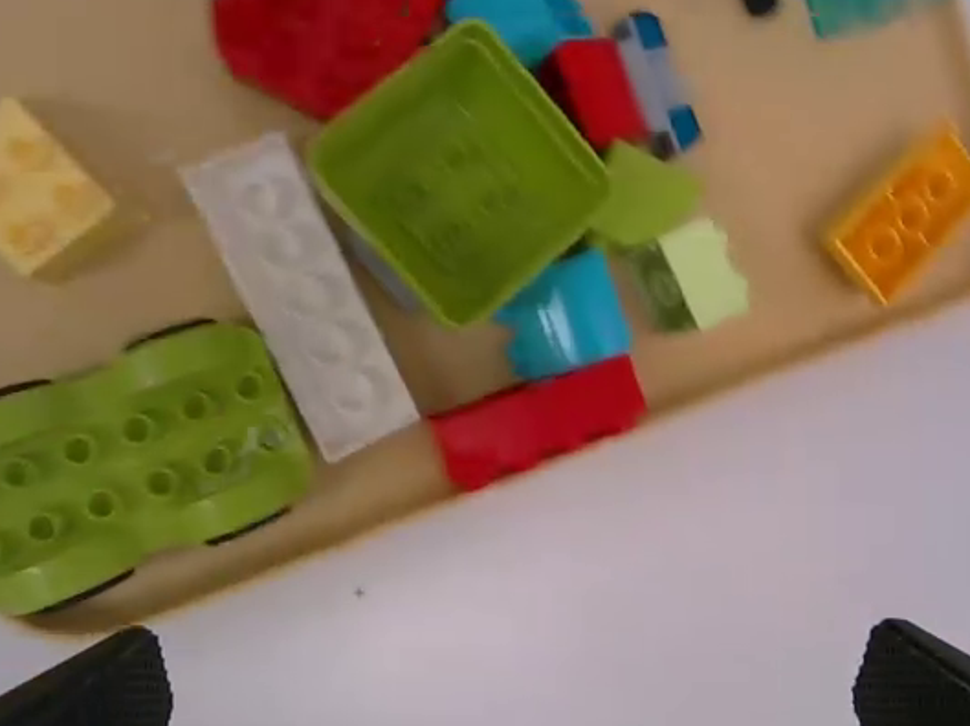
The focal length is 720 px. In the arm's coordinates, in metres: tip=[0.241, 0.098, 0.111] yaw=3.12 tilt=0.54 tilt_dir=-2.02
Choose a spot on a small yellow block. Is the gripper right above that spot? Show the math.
Small yellow block: pixel (934, 187)
Going straight down, the gripper lands at: (411, 521)
Gap right in the image ≈ 0.184 m
Gap up in the image ≈ 0.115 m
Image right, in the arm's axes = (cos(yaw), sin(yaw)) = (cos(3.12), sin(3.12)) = (-1.000, 0.022)
Image up, in the arm's axes = (-sin(yaw), cos(yaw)) = (-0.022, -1.000)
Move = gap right · image right + gap up · image up = 0.184 · (-1.000, 0.022) + 0.115 · (-0.022, -1.000) = (-0.187, -0.111) m
Target = tip + move = (0.241, 0.098) + (-0.187, -0.111) = (0.054, -0.013) m
Length of the move = √((-0.187)² + (-0.111)²) = 0.217 m
Lined up (within 0.02 m)? 0.217 ≥ 0.02, so no
